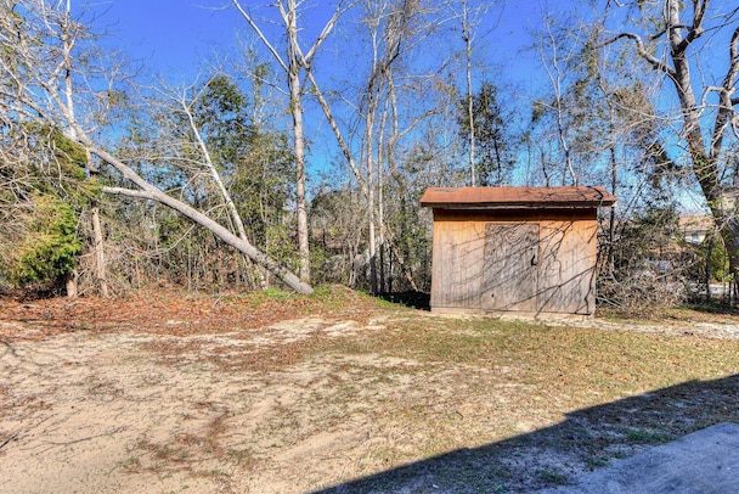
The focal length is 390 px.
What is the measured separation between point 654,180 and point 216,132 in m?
10.4

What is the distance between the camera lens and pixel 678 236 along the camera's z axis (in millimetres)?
7959

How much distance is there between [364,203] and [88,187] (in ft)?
19.9

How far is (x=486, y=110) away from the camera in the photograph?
1168 cm

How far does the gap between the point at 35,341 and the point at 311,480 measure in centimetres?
533

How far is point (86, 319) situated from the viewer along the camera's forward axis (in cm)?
680

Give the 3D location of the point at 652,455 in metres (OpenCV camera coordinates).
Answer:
(1.75, 1.29, 2.38)

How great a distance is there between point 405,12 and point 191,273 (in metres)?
8.41

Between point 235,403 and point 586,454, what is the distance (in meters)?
2.72

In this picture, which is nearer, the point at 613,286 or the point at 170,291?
the point at 613,286

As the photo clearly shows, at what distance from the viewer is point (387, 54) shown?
10.1m

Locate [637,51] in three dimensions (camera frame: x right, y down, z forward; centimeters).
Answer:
(603, -439, 868)

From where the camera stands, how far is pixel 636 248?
7.79 meters

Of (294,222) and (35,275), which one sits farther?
(294,222)

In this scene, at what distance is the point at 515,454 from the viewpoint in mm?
2455

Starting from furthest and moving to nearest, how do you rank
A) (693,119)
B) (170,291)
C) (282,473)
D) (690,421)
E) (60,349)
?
(170,291) > (693,119) > (60,349) > (690,421) > (282,473)

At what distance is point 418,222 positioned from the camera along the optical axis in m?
10.4

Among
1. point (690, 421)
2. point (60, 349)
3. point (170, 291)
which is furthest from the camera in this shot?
point (170, 291)

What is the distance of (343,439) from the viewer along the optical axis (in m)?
2.71

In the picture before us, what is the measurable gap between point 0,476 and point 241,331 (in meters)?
4.00

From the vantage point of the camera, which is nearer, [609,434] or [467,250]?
[609,434]

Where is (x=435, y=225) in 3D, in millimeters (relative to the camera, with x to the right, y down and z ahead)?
(1310, -420, 7672)

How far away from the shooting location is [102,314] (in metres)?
7.21
